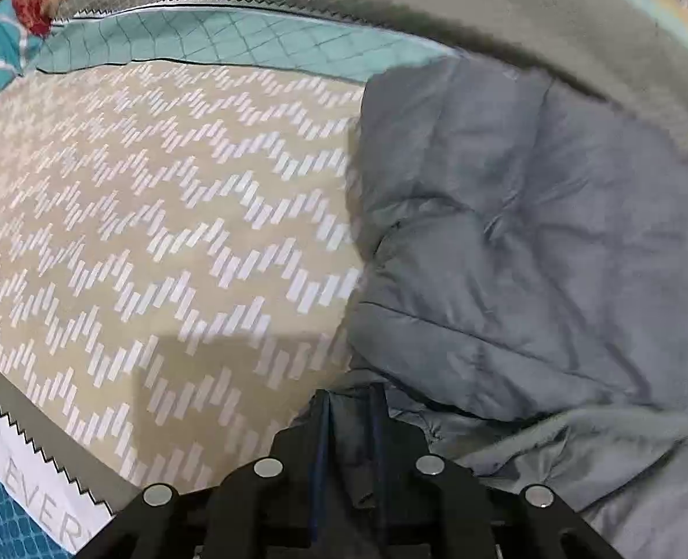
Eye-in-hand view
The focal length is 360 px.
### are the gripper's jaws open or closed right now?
slightly open

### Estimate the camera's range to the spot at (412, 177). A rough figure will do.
From the viewpoint of this photo, the spot at (412, 177) is 138 mm away.

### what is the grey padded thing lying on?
a patterned bedspread

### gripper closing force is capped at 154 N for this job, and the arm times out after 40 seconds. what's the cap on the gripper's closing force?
154 N

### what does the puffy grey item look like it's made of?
it looks like a smooth, quilted synthetic fabric with padding inside.

